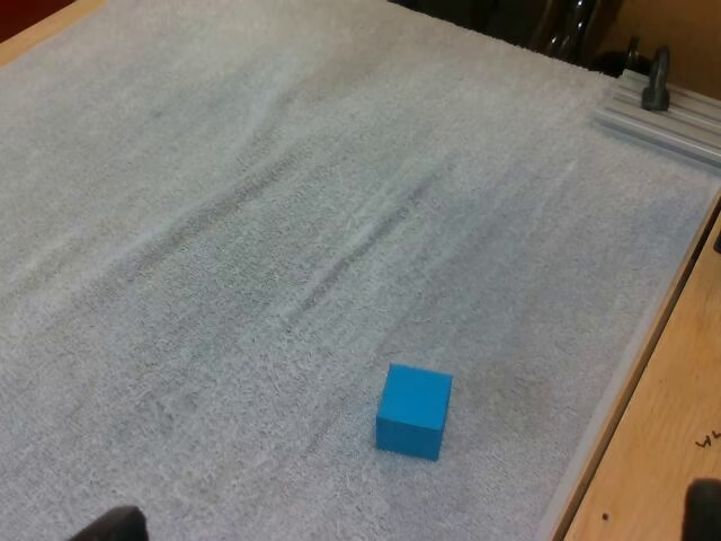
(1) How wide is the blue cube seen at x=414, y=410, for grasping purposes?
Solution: Roughly 3.1 cm
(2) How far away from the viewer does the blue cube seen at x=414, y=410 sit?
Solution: Roughly 31.1 cm
